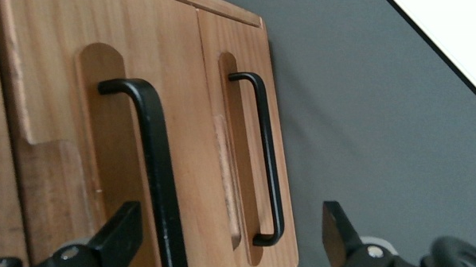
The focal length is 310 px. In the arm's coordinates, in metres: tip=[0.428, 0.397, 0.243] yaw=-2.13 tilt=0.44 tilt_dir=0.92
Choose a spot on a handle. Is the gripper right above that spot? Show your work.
Handle: pixel (261, 240)
Spot straight below the gripper: (329, 124)
Error right in the image ≈ -0.038 m
Error up in the image ≈ -0.094 m
Image right, in the arm's axes = (cos(yaw), sin(yaw)) = (cos(-2.13), sin(-2.13)) = (-0.531, -0.848)
Image up, in the arm's axes = (-sin(yaw), cos(yaw)) = (0.848, -0.531)
Move = error right × image right + error up × image up = -0.038 × (-0.531, -0.848) + (-0.094) × (0.848, -0.531) = (-0.060, 0.082) m
Goal = tip + move = (0.428, 0.397) + (-0.060, 0.082) = (0.368, 0.479) m
Distance to move = √((-0.060)² + 0.082²) = 0.102 m
Lined up (within 0.02 m)? 0.102 ≥ 0.02, so no
